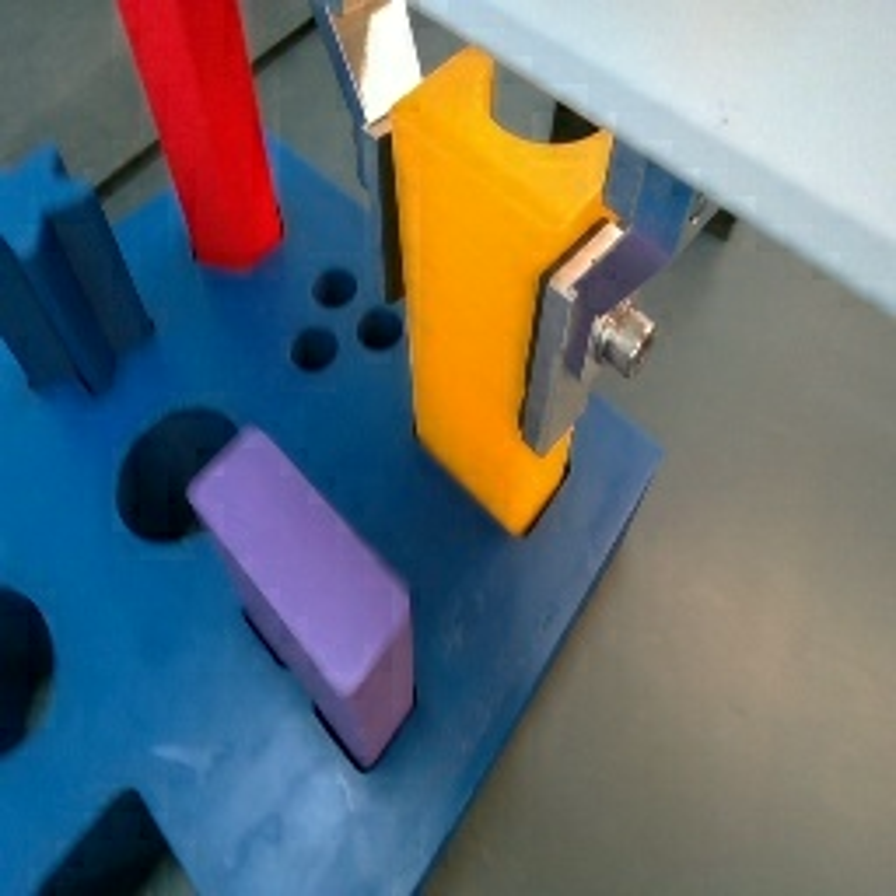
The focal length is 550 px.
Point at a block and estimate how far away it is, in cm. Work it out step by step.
Pixel: (190, 57)
Edge pixels: (163, 139), (255, 120)
Span in the image = sqrt((255 - 163)^2 + (139 - 120)^2) = 94 px
True span ≈ 3.3 cm
Distance = focal length * true span / span in the image = 550 * 3.3 / 94 = 19.3 cm
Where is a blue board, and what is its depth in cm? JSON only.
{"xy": [162, 691], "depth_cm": 15.4}
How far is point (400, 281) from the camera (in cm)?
15.7
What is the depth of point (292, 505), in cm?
12.1
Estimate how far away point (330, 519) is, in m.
0.12
